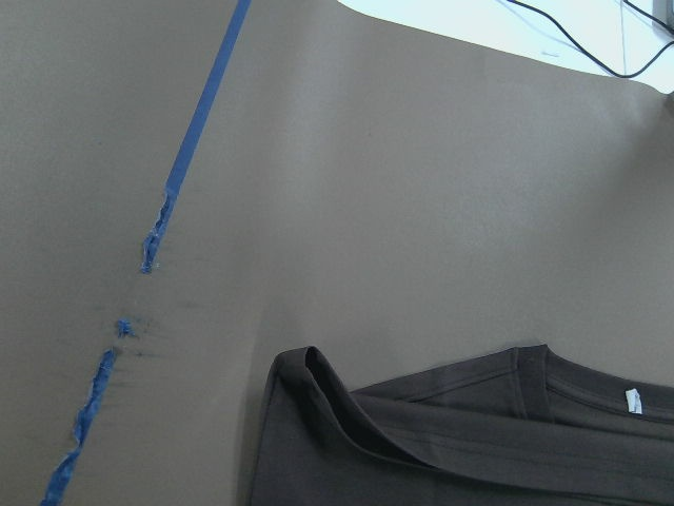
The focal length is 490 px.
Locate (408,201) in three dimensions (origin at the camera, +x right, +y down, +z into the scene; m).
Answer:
(0.050, -0.038, 0.345)

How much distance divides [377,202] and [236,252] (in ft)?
0.34

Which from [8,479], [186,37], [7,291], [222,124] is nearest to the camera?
[8,479]

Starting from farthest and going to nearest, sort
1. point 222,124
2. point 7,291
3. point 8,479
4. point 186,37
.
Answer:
point 186,37 > point 222,124 > point 7,291 > point 8,479

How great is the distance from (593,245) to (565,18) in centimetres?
37.5

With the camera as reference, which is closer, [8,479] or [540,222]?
[8,479]

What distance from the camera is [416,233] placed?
0.34 metres

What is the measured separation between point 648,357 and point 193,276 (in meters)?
0.30

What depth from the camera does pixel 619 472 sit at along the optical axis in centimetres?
29.3

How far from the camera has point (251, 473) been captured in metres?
0.27

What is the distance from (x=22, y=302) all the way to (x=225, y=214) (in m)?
0.13

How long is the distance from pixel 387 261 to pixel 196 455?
0.16m

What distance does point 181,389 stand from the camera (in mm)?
280

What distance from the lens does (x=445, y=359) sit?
0.31 meters

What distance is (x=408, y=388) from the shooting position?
29.7cm

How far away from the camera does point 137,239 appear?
1.013ft

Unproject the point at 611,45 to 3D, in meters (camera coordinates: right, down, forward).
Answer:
(0.326, -0.250, 0.580)

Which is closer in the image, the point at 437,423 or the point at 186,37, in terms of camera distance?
the point at 437,423

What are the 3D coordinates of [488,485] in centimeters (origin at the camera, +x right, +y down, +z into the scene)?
(8.6, 13.2, 28.1)

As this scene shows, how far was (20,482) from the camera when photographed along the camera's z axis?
252mm

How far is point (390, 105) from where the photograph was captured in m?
0.38

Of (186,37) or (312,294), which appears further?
(186,37)

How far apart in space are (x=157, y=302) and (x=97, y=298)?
35 mm
